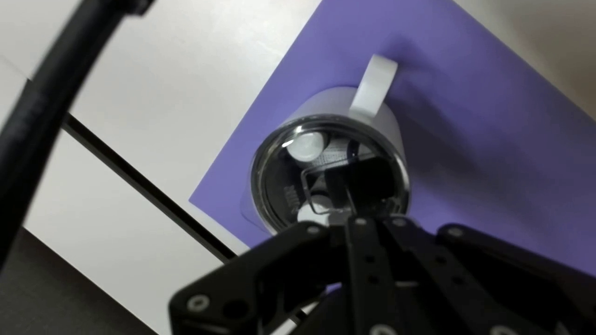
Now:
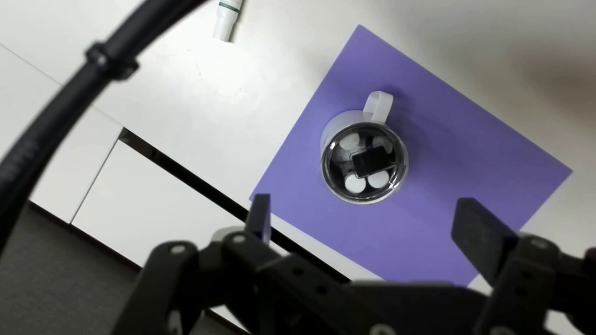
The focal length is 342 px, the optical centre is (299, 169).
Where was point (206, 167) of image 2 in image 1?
[131, 149]
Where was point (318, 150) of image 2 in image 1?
hidden
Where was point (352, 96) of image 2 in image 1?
[343, 63]
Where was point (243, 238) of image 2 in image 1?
on the gripper
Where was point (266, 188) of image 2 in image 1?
[212, 189]
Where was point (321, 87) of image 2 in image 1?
[297, 43]
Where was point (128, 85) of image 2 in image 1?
[23, 17]
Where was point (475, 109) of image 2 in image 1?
[564, 109]
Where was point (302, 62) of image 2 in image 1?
out of view
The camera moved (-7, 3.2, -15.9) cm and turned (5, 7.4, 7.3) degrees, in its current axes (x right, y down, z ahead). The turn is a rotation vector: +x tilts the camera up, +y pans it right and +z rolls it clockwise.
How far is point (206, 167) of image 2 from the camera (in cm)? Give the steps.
Match in image 1: (131, 149)
Lens distortion: small
Corrected for the turn = (131, 149) rotated by (-5, -7.4, -7.3) degrees = (73, 205)
Parallax in x = 73 − 206 = -133 px
Pixels from centre = 73 − 299 = -226 px
Depth = (focal length × move right − pixels from centre × move ahead) / parallax = (342 × (-7) − (-226) × (-15.9)) / (-133) = (-2394 − 3593.4) / (-133) = -5987.4 / (-133) = 45.0 cm
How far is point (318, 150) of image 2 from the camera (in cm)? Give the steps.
Match in image 1: hidden, so can't triangulate
Estimated depth ≈ 43.6 cm
